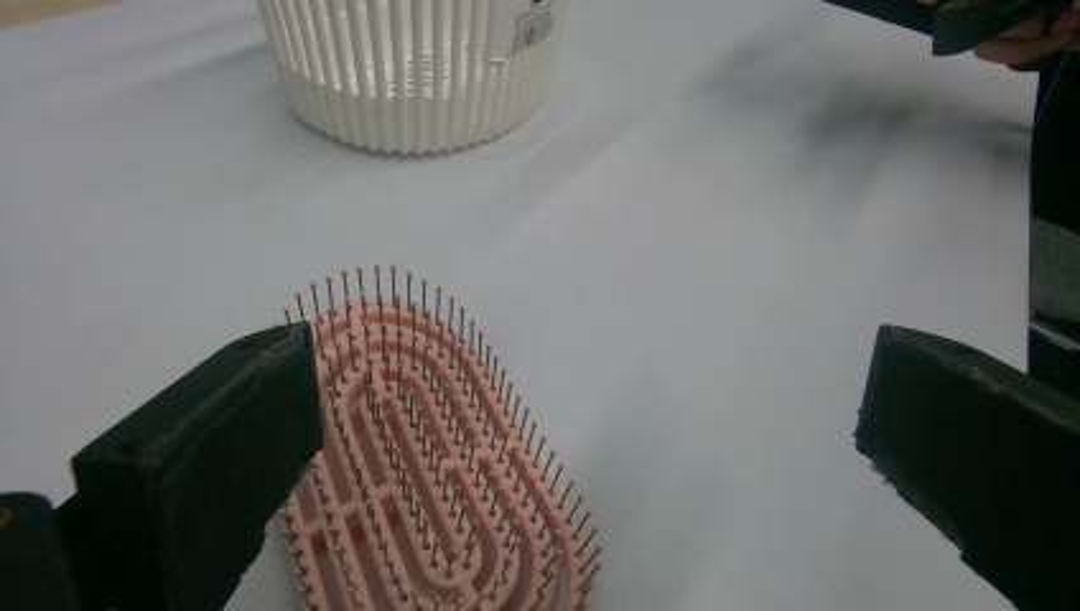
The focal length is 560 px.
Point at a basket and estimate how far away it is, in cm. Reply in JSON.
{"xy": [408, 77], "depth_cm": 23.0}
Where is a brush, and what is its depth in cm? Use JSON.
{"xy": [434, 469], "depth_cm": 15.4}
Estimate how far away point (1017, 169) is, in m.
0.345
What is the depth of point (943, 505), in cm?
7.6
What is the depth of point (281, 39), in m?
0.232
